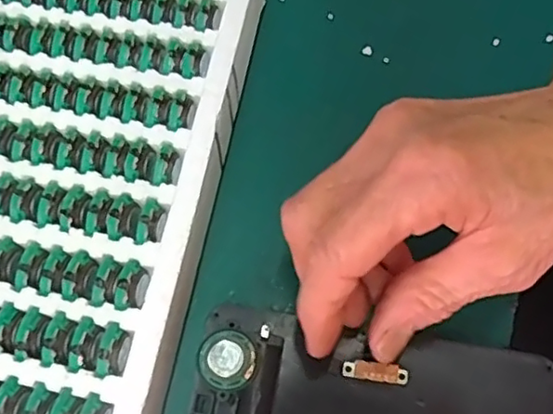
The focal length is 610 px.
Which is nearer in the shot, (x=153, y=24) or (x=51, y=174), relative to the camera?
(x=51, y=174)

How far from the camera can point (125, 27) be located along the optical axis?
271mm

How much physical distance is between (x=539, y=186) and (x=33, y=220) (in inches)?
7.18

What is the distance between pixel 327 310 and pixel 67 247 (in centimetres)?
10.6

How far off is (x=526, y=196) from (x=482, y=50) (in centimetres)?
13.9

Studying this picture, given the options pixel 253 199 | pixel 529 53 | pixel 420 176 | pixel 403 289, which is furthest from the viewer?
pixel 529 53

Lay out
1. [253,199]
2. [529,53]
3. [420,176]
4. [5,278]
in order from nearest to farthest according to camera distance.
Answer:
[420,176], [5,278], [253,199], [529,53]

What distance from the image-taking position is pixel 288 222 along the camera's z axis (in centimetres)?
21.0

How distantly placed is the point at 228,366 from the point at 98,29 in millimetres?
161

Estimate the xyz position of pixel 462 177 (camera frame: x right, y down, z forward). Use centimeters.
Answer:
(5.2, -0.8, 17.2)

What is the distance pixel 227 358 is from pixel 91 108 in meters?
0.12

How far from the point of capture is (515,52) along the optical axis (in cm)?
29.3

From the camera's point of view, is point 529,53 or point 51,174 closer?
point 51,174

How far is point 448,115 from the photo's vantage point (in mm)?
187

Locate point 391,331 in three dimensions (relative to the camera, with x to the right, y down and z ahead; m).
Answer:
(0.040, 0.043, 0.212)

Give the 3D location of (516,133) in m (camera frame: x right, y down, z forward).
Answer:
(0.071, -0.022, 0.181)

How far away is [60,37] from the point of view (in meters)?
0.27

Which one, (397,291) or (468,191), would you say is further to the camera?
(397,291)

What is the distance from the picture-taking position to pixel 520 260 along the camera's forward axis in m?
0.19

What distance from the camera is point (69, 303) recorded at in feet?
0.74

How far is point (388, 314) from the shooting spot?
8.26 inches

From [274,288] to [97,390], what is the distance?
0.259ft

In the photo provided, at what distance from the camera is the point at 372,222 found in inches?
7.07
